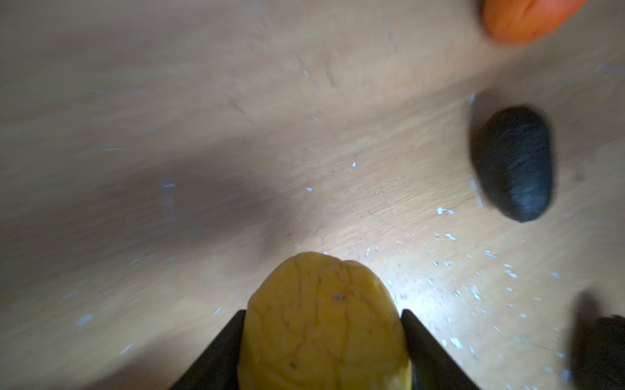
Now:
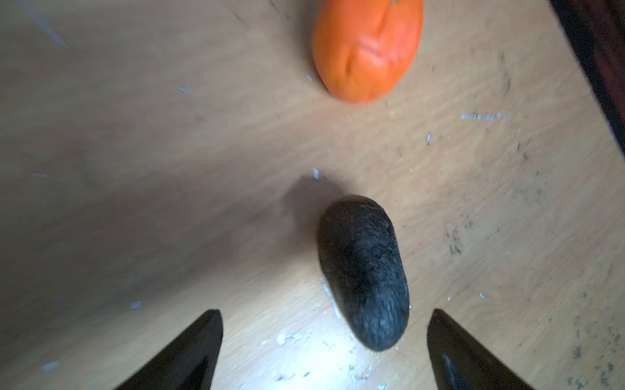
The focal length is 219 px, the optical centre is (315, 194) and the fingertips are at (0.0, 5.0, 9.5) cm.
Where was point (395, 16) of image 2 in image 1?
out of view
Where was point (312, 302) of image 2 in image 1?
[463, 190]
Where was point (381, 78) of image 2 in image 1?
[553, 18]
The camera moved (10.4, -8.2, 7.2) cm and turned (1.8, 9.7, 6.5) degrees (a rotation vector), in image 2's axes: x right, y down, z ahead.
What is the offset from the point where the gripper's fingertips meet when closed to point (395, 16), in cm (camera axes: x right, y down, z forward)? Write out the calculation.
In image 1: out of view, so can't triangulate
Depth ~ 11.6 cm
Right of the camera ~ 4.3 cm
Down from the camera ~ -8.9 cm
Offset = (right, down, depth) - fingertips = (4.3, -8.9, 11.6) - (0.0, 5.0, 9.5) = (4.3, -13.9, 2.1) cm
If I closed now, would that point be between the fingertips? no
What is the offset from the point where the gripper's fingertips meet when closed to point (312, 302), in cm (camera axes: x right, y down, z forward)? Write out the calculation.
In image 1: (463, 190)
Lens distortion: small
With the camera's turn undone = (463, 190) rotated by (-1.8, -9.7, -6.5) degrees = (413, 184)
Shift in y = 184 - 302 = -118 px
Pixels from centre = 184 - 194 = -10 px
Depth = (focal length * move down - pixels from centre * move ahead) / shift = (219 * (-8.2) - (-10) * 7.2) / (-118) = (-1795.8 - (-72)) / (-118) = -1723.8 / (-118) = 14.6 cm
Right of the camera ~ -0.2 cm
Down from the camera ~ 6.8 cm
Offset = (right, down, depth) - fingertips = (-0.2, 6.8, 14.6) - (0.0, 5.0, 9.5) = (-0.2, 1.8, 5.1) cm
If I closed now, would that point be between the fingertips? no
